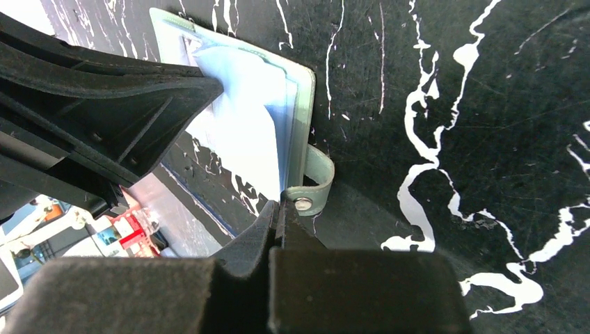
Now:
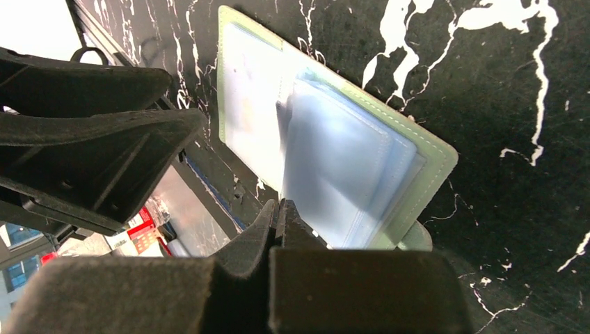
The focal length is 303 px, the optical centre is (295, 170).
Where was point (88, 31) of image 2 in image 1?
hidden
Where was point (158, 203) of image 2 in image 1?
[147, 213]
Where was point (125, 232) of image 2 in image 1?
[117, 242]
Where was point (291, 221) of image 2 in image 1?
on the gripper
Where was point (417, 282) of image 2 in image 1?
on the gripper
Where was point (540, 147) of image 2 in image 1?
[289, 34]
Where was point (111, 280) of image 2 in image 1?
on the gripper
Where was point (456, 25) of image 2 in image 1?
out of view
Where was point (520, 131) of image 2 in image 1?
[279, 27]
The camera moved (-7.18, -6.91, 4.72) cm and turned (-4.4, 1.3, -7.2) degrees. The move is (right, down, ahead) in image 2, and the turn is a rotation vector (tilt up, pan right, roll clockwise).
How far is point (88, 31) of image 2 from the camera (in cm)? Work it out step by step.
In image 1: hidden, so can't triangulate
Depth: about 53.5 cm
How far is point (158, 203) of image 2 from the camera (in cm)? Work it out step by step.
In image 1: (147, 213)
Lens distortion: small
With the camera's turn undone = (147, 213) rotated by (4.4, -1.3, 7.2) degrees = (136, 171)
Shift in y = 171 - 203 = -32 px
Pixels from centre = 171 - 170 = 1 px
Depth = (focal length * move down - pixels from centre * move ahead) / shift = (303 * (-6.91) - 1 * 4.72) / (-32) = (-2093.73 - 4.72) / (-32) = -2098.45 / (-32) = 65.6 cm
